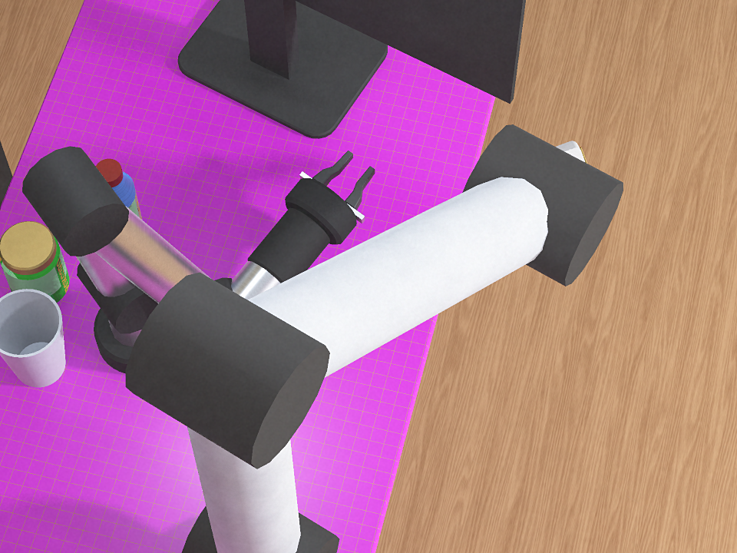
nearer item, the spot at [230, 312] vs the cup located at [30, 334]: the spot at [230, 312]
camera depth of the jar located at [34, 259]: 6.4 ft
nearer the camera, the spot at [608, 266] or the spot at [201, 39]: the spot at [201, 39]
the spot at [52, 502] depth value: 6.3 ft
the spot at [85, 231] camera distance: 5.5 ft
